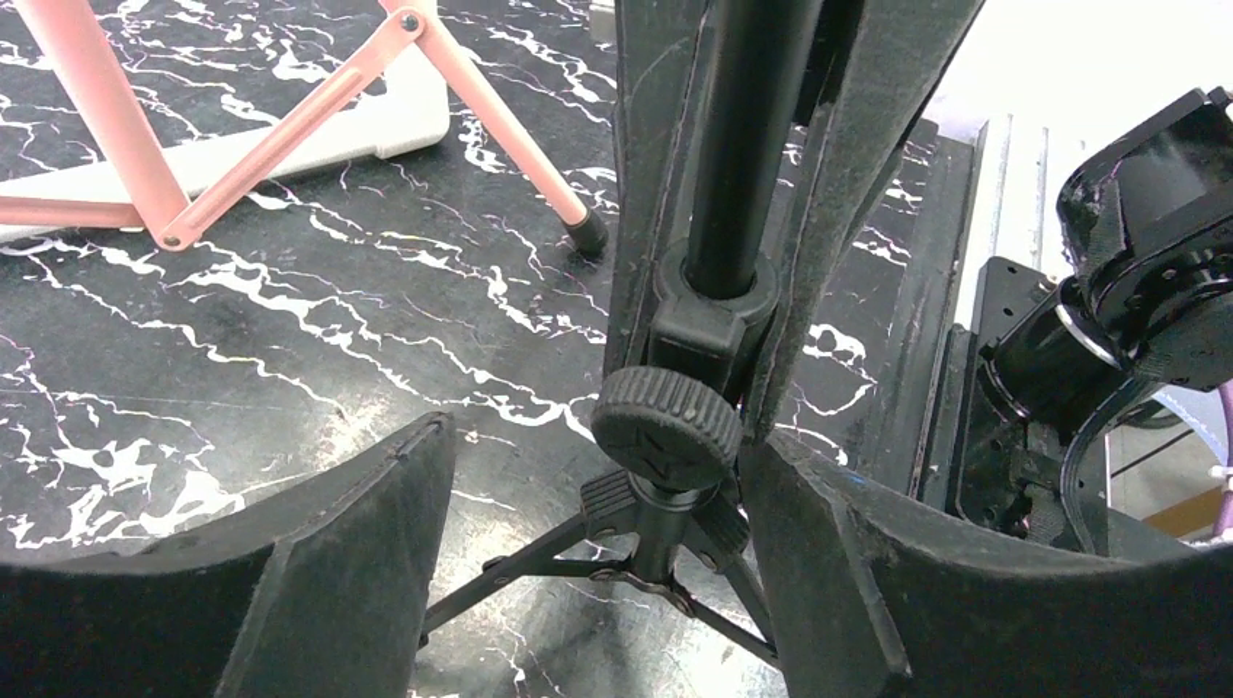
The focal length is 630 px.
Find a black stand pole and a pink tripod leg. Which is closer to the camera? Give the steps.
Black stand pole: at (665, 420), depth: about 9.1 cm
Pink tripod leg: at (87, 64), depth: about 21.4 cm
Depths: 9.1 < 21.4
Closer to the camera: black stand pole
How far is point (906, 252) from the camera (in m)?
0.398
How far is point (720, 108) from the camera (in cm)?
7.3
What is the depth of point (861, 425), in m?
0.312
